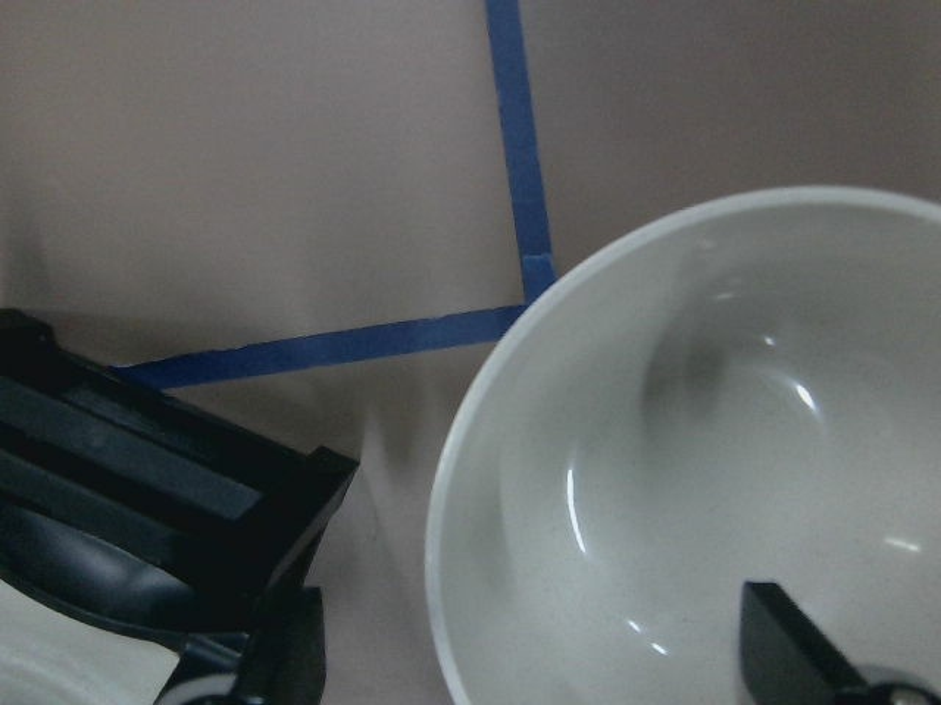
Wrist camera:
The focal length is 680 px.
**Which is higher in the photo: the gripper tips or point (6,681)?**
the gripper tips

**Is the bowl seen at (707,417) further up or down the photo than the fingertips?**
up

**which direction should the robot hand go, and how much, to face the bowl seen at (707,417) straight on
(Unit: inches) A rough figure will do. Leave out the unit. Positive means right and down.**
2, -1

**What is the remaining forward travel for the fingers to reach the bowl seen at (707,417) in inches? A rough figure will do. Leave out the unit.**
2

